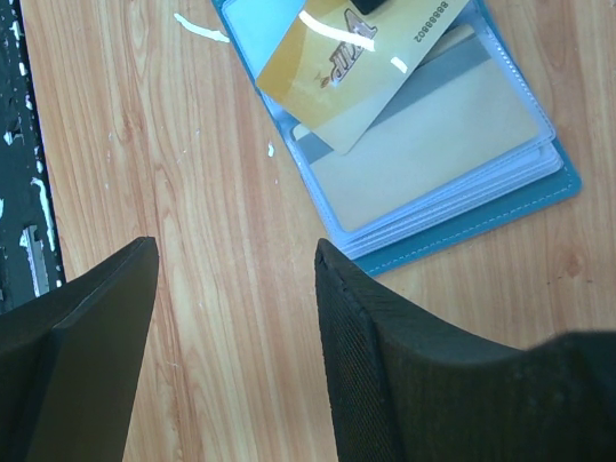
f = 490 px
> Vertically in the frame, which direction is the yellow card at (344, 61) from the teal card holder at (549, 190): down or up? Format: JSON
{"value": "up"}
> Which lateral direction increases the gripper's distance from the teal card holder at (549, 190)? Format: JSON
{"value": "left"}
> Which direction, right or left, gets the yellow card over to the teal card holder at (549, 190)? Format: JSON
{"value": "right"}
